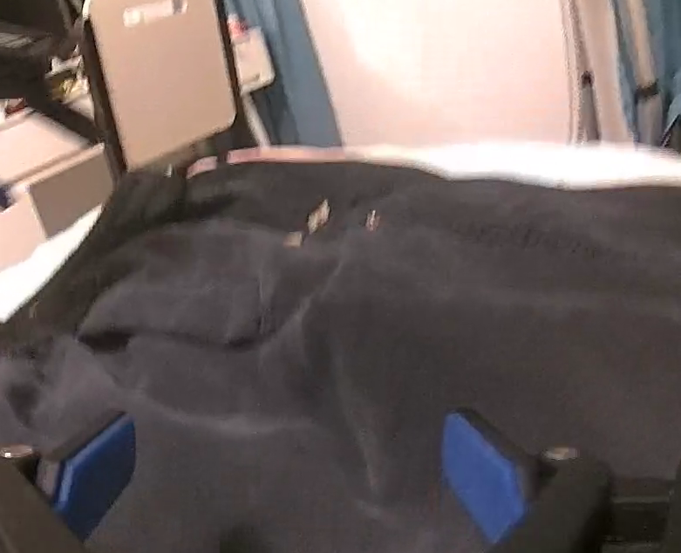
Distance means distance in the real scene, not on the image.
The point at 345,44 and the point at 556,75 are 0.6 m apart.
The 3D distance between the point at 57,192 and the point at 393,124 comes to 0.9 m.
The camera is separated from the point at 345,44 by 1.7 m.
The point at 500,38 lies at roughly 1.5 m from the camera.
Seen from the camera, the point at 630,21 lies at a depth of 1.0 m.
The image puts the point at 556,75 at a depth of 1.4 m.
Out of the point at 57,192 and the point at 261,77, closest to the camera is the point at 57,192.
